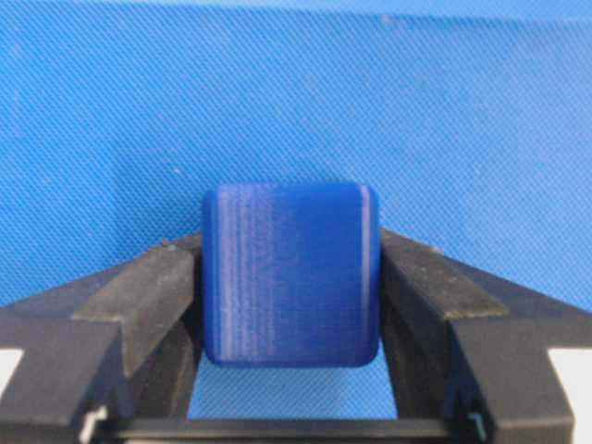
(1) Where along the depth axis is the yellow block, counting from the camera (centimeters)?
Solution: no yellow block in this image
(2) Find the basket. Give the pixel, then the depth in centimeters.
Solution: no basket in view
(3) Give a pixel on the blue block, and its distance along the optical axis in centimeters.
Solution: x=290, y=274, 12.9 cm
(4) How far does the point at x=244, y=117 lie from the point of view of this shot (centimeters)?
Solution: 16.7 cm
